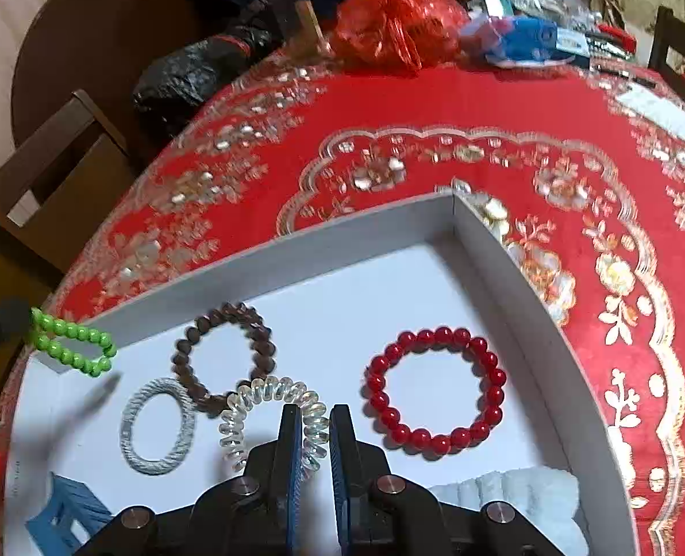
> Would the white tray at (489, 239) be more than 10 cm from the camera in this shot?
A. No
B. Yes
B
> What is the depth value of the blue square block at (65, 513)?
A. 2.7 cm
B. 1.3 cm
C. 12.0 cm
D. 5.7 cm
C
> What is the depth value of the surface at (307, 258)?
A. 44.1 cm
B. 10.1 cm
C. 21.1 cm
C
> Report the depth value at the surface at (77, 399).
A. 43.5 cm
B. 20.2 cm
B
